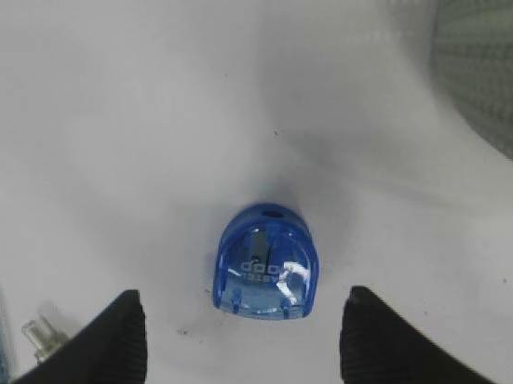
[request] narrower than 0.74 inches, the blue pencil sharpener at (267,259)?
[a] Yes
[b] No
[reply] [b] No
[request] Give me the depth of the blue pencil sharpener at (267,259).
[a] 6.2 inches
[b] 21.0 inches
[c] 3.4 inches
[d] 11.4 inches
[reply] [a] 6.2 inches
